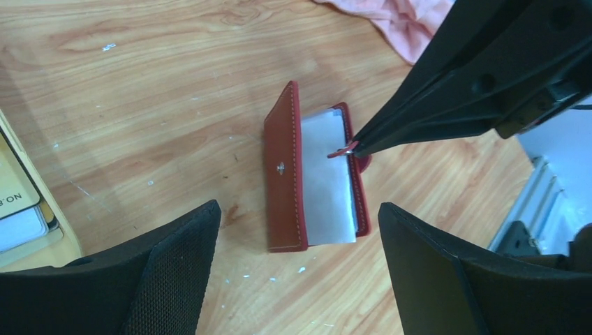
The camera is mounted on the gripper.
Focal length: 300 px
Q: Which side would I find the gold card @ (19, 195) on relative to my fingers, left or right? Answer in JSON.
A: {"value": "left"}
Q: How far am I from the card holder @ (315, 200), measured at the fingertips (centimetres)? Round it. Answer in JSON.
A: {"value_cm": 6}
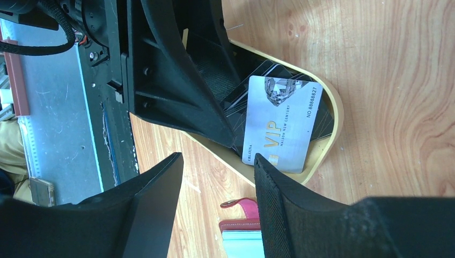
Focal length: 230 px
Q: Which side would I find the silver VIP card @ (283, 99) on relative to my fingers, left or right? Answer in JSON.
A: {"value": "right"}
